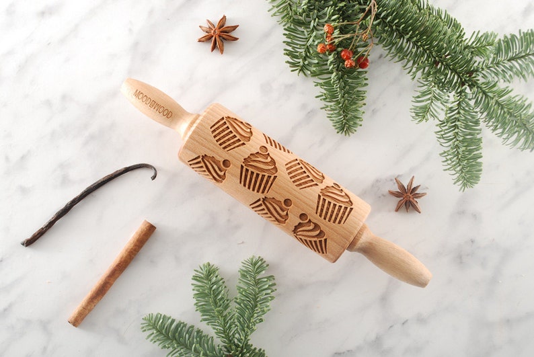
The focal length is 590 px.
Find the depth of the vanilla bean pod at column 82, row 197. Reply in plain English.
Estimated at 15.1 inches.
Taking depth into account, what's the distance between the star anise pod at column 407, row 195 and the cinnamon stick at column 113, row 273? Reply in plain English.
I get 7.7 inches.
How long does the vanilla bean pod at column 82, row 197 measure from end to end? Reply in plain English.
I'd say 3.8 inches.
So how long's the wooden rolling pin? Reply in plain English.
Probably 8.3 inches.
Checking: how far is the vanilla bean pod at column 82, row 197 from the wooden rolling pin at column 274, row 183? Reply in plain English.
approx 5.1 inches
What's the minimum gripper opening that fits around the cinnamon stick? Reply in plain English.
0.3 inches wide.
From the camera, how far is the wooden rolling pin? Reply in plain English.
I'd say 13.6 inches.
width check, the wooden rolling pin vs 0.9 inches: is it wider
Yes
